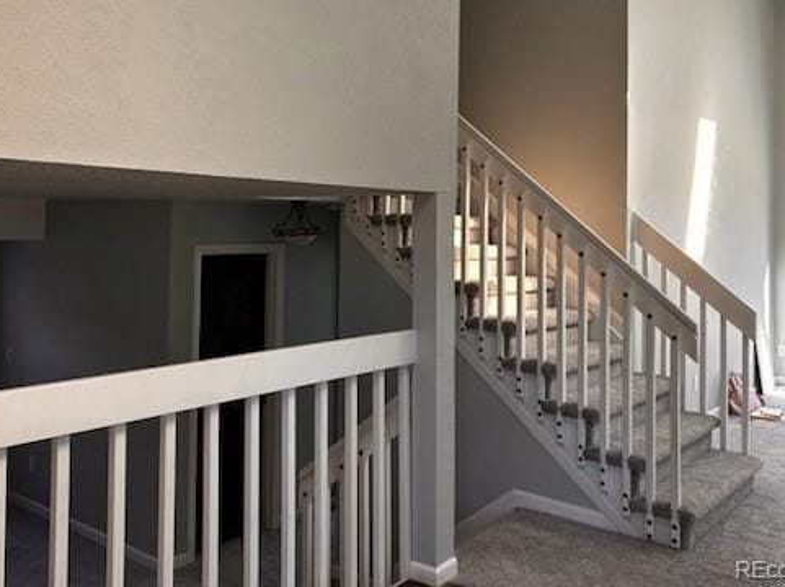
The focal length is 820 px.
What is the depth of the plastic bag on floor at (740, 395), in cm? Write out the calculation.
Edge pixels: (738, 373), (738, 416)
Real size ≈ 31.6 cm
Size in pixels = 416 − 373 = 43 px
Distance = focal length × real size / size in pixels = 820 × 31.6 / 43 = 602.6 cm
